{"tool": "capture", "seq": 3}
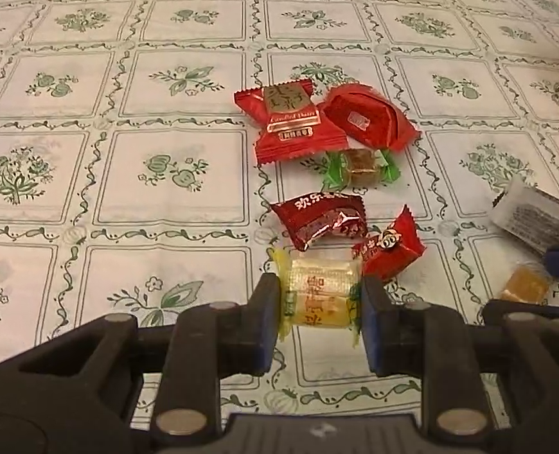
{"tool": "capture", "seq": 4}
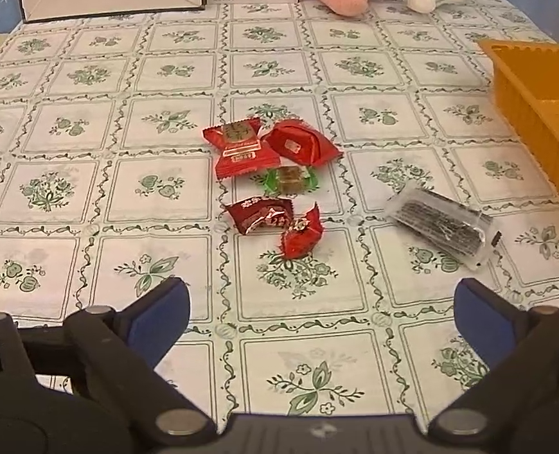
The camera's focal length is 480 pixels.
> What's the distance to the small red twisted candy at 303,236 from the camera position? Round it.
approximately 0.33 m
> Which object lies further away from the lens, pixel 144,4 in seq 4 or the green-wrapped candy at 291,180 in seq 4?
pixel 144,4 in seq 4
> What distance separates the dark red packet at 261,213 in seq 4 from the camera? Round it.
approximately 0.34 m
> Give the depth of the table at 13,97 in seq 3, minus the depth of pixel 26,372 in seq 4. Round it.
0.22 m
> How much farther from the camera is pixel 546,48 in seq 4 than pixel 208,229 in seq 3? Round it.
0.21 m
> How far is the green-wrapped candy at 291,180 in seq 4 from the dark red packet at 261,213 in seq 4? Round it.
approximately 0.04 m
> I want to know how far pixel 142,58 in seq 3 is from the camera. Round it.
approximately 0.33 m
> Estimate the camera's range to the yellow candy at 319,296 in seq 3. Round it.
approximately 0.15 m
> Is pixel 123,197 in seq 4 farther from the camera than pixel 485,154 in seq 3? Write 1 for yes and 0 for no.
1
